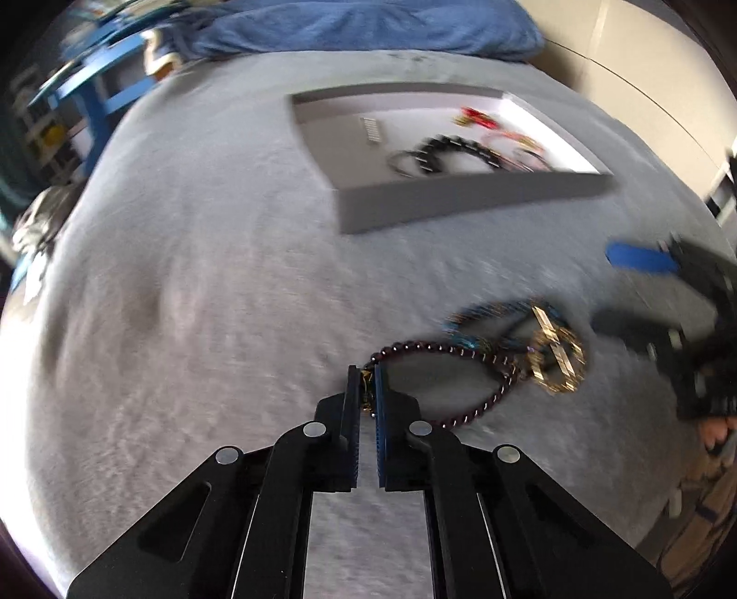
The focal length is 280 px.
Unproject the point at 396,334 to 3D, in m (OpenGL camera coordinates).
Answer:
(0.013, -0.014, -0.137)

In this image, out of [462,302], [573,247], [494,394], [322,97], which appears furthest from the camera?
[322,97]

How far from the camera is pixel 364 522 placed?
90mm

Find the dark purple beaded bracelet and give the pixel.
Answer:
(484,406)

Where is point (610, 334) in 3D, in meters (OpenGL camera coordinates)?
(0.121, -0.015, -0.104)

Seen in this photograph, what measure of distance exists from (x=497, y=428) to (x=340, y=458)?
0.083m

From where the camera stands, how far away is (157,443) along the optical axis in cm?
9.7

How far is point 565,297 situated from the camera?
5.90 inches

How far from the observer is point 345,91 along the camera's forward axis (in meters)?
0.235

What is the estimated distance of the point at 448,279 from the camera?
0.504 ft

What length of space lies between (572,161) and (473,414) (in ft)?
1.001

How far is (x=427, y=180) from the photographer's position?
0.144 meters

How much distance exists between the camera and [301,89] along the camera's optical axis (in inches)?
12.62

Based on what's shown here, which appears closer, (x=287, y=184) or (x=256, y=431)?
(x=256, y=431)

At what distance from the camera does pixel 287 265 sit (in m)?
0.156

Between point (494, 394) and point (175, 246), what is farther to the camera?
point (175, 246)

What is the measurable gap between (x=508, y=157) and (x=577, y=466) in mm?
262

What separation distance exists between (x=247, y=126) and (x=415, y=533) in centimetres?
37.3
